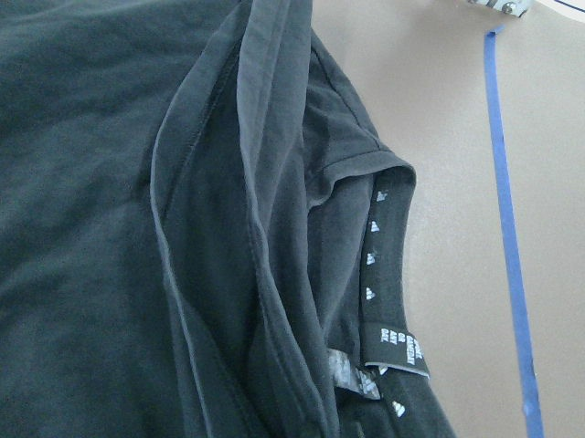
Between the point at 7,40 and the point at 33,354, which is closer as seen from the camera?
the point at 33,354

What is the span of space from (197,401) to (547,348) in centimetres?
19.7

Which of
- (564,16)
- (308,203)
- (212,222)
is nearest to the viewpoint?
(212,222)

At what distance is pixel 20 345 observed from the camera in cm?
18.1

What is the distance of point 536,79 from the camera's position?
33.9 centimetres

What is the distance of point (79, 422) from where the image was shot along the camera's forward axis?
0.173m

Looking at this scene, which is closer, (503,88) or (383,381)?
(383,381)

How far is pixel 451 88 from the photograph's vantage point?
31.5 centimetres

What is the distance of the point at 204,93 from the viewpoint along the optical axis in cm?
25.6

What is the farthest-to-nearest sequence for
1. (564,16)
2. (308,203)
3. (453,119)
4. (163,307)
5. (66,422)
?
(564,16) > (453,119) > (308,203) > (163,307) > (66,422)

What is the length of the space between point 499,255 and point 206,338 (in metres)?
0.184

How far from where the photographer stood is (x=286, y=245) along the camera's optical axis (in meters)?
0.217

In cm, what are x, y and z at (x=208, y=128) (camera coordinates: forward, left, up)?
(24.6, 4.9, 5.2)

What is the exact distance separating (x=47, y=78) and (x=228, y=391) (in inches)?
7.44

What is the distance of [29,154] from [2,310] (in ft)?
0.264

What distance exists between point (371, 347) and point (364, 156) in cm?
11.2

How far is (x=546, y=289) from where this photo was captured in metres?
0.259

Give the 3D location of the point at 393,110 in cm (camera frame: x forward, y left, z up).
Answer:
(29.5, -7.0, 7.5)

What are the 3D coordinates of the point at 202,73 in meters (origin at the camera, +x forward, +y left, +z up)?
(0.260, 0.056, 0.089)

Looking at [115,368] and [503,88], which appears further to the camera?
[503,88]

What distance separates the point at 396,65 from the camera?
1.029ft

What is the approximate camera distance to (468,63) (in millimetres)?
330

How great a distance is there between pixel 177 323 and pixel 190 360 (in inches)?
0.71
